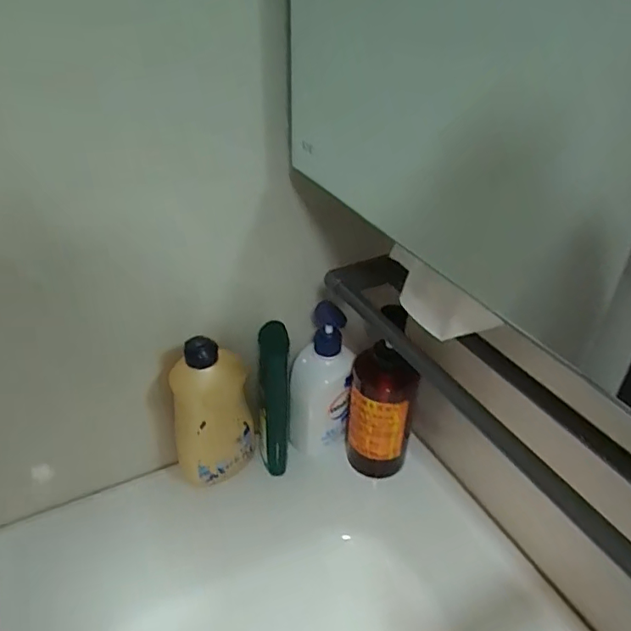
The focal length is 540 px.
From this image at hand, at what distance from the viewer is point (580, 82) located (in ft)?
2.246

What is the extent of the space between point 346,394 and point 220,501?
185 millimetres

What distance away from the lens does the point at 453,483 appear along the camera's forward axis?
634mm

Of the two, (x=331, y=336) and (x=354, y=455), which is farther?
(x=354, y=455)

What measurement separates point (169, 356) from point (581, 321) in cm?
72.1

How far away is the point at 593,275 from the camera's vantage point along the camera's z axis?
89.1 cm

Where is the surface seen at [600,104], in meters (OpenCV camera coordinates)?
(0.376, -0.279, 0.718)

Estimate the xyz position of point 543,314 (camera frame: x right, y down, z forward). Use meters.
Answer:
(0.381, -0.002, 0.907)

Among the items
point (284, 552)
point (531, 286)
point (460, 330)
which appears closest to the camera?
point (460, 330)

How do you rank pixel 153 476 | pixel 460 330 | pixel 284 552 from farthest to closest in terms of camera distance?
pixel 153 476, pixel 284 552, pixel 460 330

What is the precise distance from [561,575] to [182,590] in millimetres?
411

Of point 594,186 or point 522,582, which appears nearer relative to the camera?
point 522,582

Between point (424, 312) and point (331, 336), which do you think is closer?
point (424, 312)

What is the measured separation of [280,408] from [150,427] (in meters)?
0.147

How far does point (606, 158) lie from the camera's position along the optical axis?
0.773 metres

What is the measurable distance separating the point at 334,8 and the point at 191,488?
50.3cm

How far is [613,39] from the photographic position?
0.677 metres

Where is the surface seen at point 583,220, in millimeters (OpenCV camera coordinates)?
(406, -144, 823)

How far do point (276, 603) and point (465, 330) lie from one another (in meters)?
0.345

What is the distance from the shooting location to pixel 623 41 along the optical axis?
0.687 metres

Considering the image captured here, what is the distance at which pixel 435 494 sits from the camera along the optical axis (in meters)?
0.618

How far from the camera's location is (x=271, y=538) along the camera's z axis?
579mm

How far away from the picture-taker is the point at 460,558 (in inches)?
21.94
